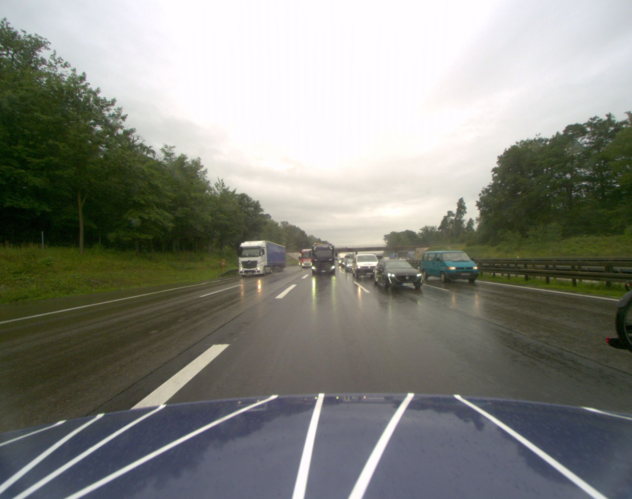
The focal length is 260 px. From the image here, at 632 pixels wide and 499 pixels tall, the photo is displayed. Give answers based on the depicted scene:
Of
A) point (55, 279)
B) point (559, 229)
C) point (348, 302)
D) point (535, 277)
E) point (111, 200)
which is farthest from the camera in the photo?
point (559, 229)

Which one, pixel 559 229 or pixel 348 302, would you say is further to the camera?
pixel 559 229

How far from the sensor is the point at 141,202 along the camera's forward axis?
2396 cm

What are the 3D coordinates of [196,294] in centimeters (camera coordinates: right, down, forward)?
(-647, 248, 1444)

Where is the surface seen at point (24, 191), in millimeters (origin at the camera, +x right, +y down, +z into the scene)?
(-22679, -4431, 21414)

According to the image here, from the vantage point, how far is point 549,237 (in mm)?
45101

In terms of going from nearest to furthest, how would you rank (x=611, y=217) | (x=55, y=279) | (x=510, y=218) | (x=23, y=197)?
(x=55, y=279)
(x=23, y=197)
(x=611, y=217)
(x=510, y=218)

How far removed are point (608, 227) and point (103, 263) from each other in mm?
68786

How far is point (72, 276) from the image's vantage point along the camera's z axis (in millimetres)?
16292

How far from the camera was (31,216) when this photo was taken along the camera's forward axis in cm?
2002

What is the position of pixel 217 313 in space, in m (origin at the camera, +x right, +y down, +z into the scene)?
(-3.23, 2.13, 8.71)

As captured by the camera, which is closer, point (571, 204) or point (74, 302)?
point (74, 302)

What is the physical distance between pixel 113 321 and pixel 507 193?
2904 inches

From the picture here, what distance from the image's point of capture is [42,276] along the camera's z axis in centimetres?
1526

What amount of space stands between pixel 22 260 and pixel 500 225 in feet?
277

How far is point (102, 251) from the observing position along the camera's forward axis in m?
22.9

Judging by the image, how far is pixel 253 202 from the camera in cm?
6087

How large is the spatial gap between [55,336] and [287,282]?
1347 centimetres

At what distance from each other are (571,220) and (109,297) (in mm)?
70933

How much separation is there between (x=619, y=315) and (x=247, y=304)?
9.62 metres

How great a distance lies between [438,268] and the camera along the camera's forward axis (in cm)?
1569

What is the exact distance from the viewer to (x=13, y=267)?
48.6 feet

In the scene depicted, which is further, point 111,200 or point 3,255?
point 111,200
